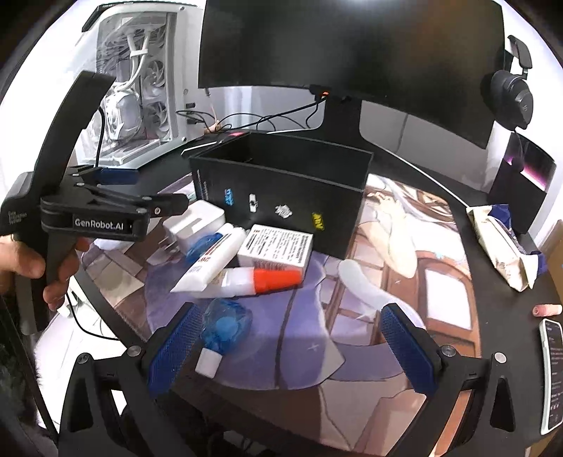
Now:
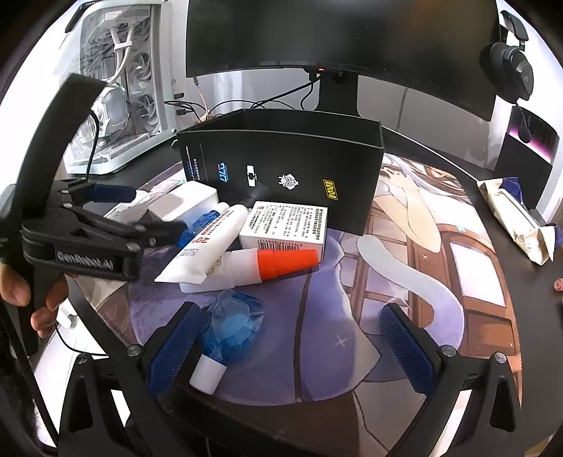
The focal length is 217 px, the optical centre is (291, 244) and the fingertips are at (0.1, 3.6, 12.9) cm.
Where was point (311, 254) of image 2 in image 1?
[295, 274]
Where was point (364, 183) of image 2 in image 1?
[347, 218]
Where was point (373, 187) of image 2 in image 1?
[354, 221]
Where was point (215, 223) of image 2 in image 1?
[217, 244]
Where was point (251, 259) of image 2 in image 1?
[249, 275]
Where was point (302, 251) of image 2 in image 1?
[287, 272]
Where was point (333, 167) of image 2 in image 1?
[321, 202]
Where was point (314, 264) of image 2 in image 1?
[298, 282]
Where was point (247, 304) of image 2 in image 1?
[234, 309]
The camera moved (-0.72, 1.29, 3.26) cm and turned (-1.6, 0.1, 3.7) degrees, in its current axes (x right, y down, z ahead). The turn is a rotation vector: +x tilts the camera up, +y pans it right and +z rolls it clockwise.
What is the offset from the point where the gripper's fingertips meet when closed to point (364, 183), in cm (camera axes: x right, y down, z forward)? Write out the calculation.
Match in image 1: (347, 218)
Lens distortion: too large to triangulate
Estimated depth ~ 13.7 cm
Right of the camera ~ 5.0 cm
Down from the camera ~ -4.2 cm
Offset = (right, down, depth) - fingertips = (5.0, -4.2, 13.7) - (0.1, 3.6, 12.9) = (4.9, -7.8, 0.8) cm
Between the fingers? no
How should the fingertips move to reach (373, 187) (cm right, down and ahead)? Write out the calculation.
Match in image 1: (354, 221)
Lens distortion: too large to triangulate
Estimated depth ~ 13.7 cm
Right of the camera ~ 5.6 cm
Down from the camera ~ -3.9 cm
Offset = (right, down, depth) - fingertips = (5.6, -3.9, 13.7) - (0.1, 3.6, 12.9) = (5.5, -7.5, 0.8) cm
Between the fingers? no
